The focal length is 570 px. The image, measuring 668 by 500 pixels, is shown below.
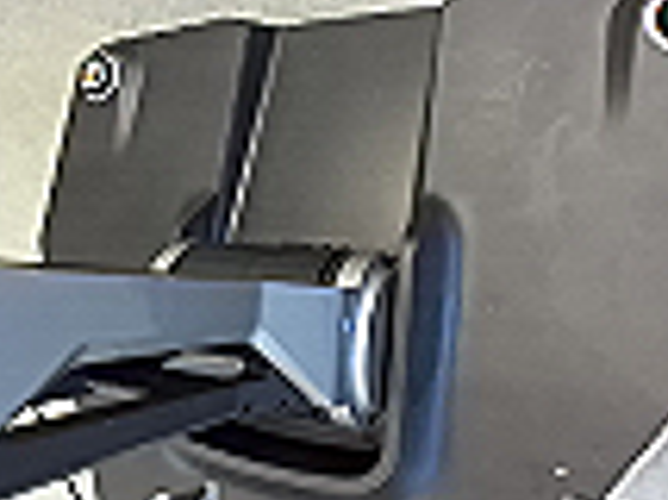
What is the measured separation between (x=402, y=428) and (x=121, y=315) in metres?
0.236

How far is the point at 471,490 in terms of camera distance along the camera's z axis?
1.234 ft

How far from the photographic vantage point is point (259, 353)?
0.301m

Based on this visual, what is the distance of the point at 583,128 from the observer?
40.6 centimetres

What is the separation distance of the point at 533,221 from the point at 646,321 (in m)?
0.095

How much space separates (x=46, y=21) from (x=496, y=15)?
0.916 m

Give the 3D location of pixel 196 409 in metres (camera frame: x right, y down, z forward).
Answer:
(-0.064, 0.075, 0.262)

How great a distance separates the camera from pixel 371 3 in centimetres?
77.9

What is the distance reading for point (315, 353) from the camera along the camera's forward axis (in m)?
0.327

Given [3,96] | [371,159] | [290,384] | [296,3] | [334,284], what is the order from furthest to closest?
[3,96]
[296,3]
[371,159]
[334,284]
[290,384]

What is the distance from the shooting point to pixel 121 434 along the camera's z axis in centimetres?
21.9

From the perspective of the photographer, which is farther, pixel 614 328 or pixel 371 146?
pixel 371 146

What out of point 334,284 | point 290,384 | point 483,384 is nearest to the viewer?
point 290,384

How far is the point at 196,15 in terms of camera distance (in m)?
0.892

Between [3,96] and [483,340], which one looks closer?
[483,340]

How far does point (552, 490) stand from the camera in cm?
36.4

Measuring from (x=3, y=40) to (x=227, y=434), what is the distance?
3.271ft

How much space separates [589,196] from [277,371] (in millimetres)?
247

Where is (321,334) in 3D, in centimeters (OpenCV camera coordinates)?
(-0.7, 5.0, 33.1)

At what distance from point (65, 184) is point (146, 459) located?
0.307 meters

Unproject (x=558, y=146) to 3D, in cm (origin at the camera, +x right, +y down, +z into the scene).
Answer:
(16.0, -7.4, 40.9)

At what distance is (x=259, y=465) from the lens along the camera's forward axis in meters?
0.413

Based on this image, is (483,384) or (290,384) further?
(483,384)
